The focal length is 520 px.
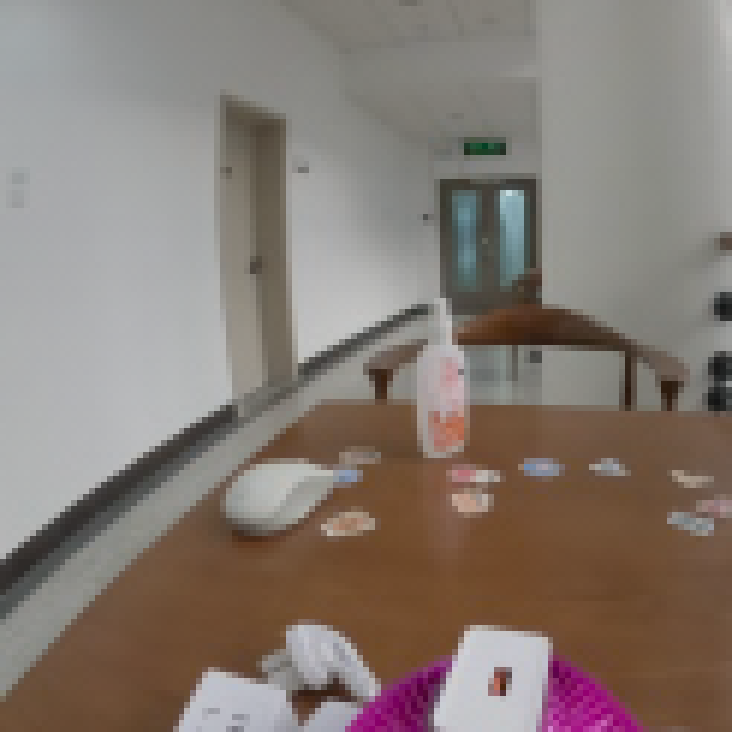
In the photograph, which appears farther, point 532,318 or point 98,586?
point 98,586

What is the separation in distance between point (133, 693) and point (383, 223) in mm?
6075

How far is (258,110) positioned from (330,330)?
6.728ft

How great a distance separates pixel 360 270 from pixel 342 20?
102.01 inches

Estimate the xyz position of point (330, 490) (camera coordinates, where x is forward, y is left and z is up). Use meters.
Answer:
(0.433, 0.032, -0.104)

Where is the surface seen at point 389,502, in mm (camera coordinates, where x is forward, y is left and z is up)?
(415, -18, -111)

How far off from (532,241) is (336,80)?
376.8cm

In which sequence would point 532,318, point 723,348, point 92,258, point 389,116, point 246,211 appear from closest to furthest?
point 532,318
point 723,348
point 92,258
point 246,211
point 389,116

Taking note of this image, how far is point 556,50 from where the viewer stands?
1454 mm

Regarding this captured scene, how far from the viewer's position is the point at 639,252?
4.409ft

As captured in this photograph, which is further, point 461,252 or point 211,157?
point 461,252

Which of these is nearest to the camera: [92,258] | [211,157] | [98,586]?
[98,586]

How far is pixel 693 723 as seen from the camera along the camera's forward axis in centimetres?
15.6

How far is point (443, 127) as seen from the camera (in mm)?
6404

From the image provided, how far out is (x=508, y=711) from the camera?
0.319 feet

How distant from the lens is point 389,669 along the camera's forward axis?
0.756 feet

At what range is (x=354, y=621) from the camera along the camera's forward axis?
0.896 ft

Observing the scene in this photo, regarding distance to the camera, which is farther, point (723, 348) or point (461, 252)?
point (461, 252)

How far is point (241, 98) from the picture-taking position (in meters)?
3.091

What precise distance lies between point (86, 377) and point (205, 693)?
2210mm

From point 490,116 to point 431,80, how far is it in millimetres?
1521

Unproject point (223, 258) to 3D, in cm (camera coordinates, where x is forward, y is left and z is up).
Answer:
(328.8, 95.2, 71.6)

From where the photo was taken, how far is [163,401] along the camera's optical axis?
2572 mm
